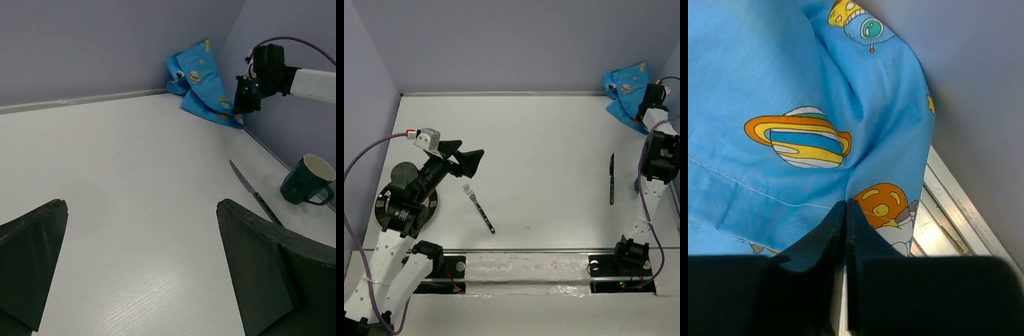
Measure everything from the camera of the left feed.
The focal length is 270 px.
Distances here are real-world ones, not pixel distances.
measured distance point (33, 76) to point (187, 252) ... 51.0 cm.
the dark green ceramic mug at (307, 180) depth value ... 64.5 cm.
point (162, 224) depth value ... 52.6 cm.
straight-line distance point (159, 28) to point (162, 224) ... 51.8 cm.
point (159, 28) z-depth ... 72.7 cm.
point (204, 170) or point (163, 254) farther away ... Point (204, 170).
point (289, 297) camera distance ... 7.3 cm.
